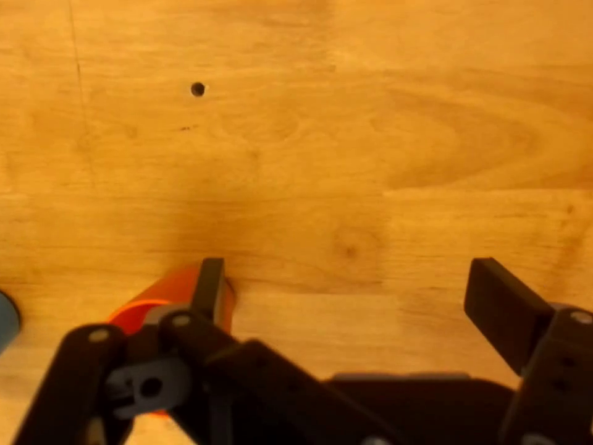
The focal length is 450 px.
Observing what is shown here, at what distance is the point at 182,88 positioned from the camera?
11.48 inches

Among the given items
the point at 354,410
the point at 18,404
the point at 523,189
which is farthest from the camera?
the point at 18,404

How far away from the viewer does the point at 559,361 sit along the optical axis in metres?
0.095

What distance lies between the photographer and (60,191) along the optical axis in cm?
31.5

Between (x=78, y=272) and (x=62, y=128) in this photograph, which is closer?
(x=62, y=128)

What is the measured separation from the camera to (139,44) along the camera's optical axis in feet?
0.937

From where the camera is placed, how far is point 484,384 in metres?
0.097

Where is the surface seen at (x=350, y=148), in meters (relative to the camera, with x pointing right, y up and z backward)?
(0.035, 0.048, -0.296)

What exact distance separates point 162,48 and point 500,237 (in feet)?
0.823

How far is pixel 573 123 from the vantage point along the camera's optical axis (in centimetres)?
28.5

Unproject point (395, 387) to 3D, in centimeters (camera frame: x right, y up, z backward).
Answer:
(2.0, -3.4, -9.4)

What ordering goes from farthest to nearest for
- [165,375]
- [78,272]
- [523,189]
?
[78,272]
[523,189]
[165,375]

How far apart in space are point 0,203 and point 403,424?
33.8 centimetres

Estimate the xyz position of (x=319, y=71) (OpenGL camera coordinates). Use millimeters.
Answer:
(14, 94, -285)

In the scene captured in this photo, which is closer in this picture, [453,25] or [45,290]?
[453,25]

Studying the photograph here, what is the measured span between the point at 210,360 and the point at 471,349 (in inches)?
11.08

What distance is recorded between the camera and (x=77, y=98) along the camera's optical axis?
0.297m

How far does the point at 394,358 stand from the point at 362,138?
0.161 metres

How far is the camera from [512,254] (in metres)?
0.309

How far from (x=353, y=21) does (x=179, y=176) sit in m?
0.149

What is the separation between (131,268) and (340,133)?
179 mm

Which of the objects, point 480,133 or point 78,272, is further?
point 78,272

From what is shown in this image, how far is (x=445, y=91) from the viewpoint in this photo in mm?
284
